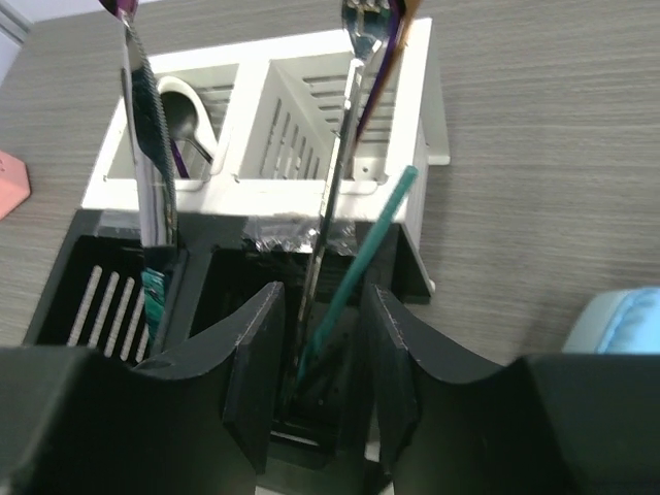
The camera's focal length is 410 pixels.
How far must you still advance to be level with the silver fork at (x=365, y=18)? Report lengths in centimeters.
11.7 centimeters
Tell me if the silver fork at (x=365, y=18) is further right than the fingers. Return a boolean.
True
